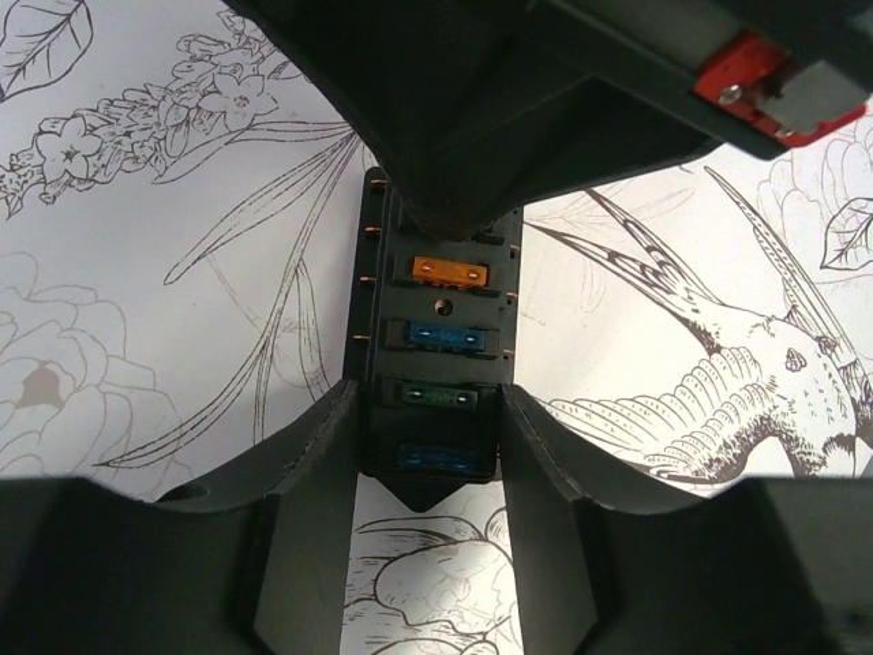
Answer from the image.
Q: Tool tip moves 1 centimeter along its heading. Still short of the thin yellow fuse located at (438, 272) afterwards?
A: yes
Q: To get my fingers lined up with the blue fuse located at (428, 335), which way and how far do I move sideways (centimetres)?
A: 0.4 centimeters right
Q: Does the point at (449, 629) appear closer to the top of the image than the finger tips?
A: no
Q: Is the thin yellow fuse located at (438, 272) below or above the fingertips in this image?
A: above
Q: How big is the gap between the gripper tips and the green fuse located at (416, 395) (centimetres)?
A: approx. 1.3 centimeters
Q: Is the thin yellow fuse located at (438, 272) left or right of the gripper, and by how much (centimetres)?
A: 0.7 centimeters right
